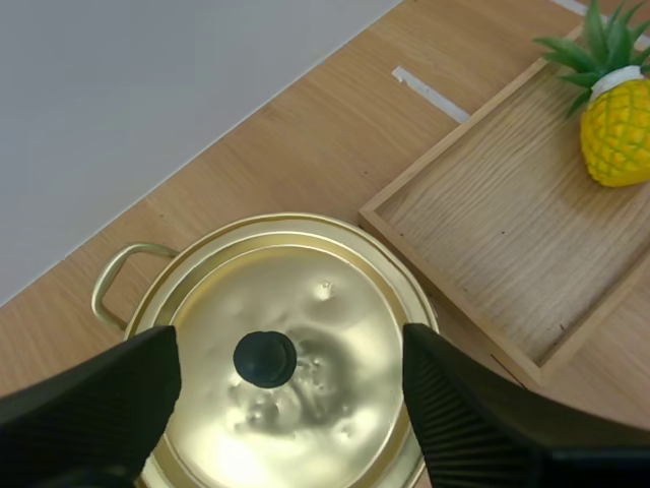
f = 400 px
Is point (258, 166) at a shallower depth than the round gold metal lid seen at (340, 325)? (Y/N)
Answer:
N
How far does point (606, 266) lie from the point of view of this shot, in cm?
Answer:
26.5 cm
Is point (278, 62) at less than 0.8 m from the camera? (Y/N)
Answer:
Y
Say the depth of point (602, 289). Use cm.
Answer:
26.0 cm
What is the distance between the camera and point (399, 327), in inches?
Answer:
8.1 in
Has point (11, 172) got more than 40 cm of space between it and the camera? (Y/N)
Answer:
N
